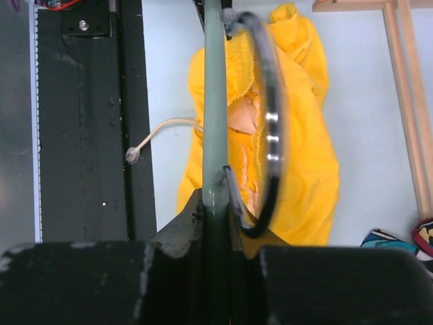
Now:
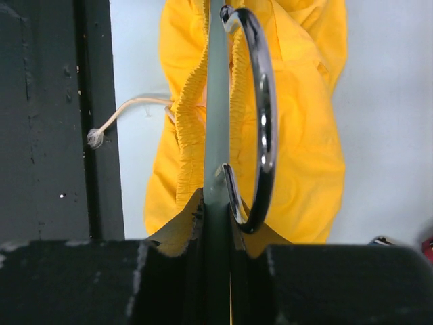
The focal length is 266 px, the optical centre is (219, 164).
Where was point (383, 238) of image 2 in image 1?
[378, 229]
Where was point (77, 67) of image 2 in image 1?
[119, 99]
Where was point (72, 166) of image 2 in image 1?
[114, 178]
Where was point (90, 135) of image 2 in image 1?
[128, 153]
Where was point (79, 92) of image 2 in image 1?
[120, 118]
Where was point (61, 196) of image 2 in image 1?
[104, 203]
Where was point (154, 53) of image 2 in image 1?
[180, 86]
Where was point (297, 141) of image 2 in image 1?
[299, 146]
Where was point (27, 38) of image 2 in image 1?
[82, 79]
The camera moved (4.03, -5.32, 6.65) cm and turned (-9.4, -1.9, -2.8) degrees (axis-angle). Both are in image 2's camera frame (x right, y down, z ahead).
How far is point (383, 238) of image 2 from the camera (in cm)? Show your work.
In image 1: (378, 229)
Lens distortion: small
Corrected for the turn = (378, 229) rotated by (9.4, 1.9, 2.8) degrees = (383, 193)
Parallax in y = 193 - 238 = -45 px
Pixels from centre = 193 - 164 = 29 px
Depth = (focal length * move down - pixels from centre * move ahead) / parallax = (266 * (-5.32) - 29 * 6.65) / (-45) = (-1415.12 - 192.85) / (-45) = -1607.97 / (-45) = 35.7 cm
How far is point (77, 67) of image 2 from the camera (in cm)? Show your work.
In image 1: (119, 99)
Lens distortion: small
Corrected for the turn = (119, 99) rotated by (9.4, 1.9, 2.8) degrees = (128, 47)
Parallax in x = 128 - 77 = 51 px
Pixels from centre = 128 - 219 = -91 px
Depth = (focal length * move right - pixels from centre * move ahead) / parallax = (266 * 4.03 - (-91) * 6.65) / 51 = (1071.98 - (-605.15)) / 51 = 1677.13 / 51 = 32.9 cm
